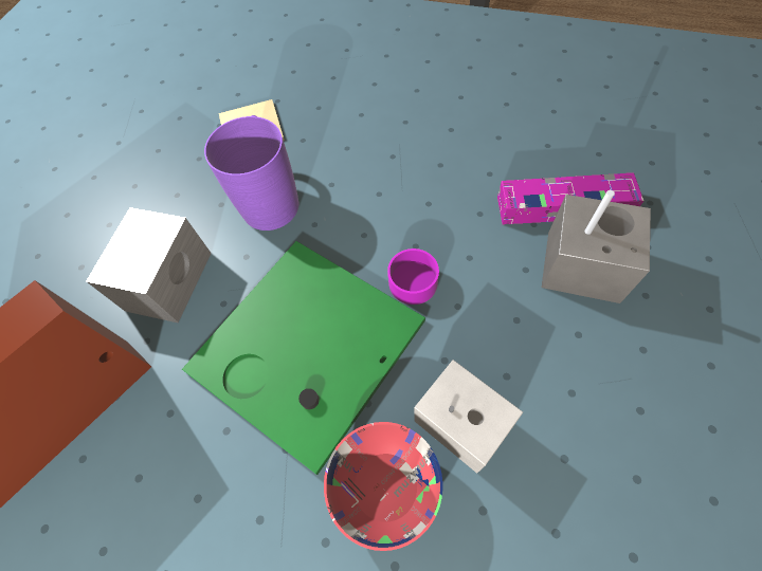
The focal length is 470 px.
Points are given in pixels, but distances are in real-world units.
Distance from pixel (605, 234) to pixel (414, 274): 7 inches
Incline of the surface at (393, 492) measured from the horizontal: 0 degrees
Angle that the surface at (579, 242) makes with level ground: 0 degrees
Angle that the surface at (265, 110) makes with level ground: 0 degrees
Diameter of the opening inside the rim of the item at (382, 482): 3 inches
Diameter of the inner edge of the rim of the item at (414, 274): 2 inches
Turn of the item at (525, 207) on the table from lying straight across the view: 2 degrees
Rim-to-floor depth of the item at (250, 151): 4 inches
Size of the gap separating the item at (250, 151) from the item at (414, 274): 5 inches
